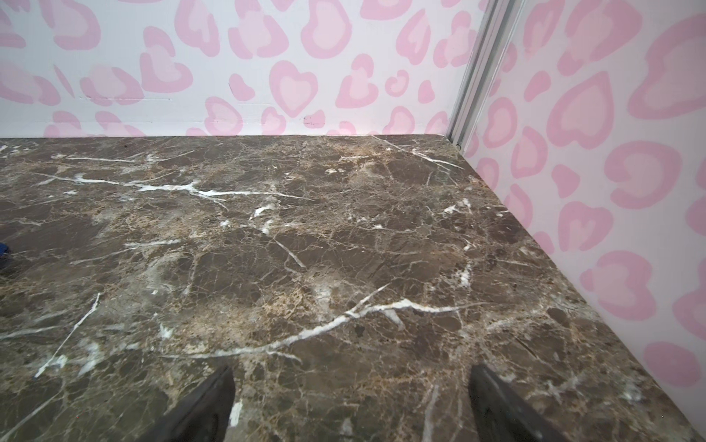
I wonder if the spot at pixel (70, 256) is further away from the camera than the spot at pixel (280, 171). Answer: no
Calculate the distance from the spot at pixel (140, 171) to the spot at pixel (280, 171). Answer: 167 mm
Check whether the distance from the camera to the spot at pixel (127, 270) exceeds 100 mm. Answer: yes
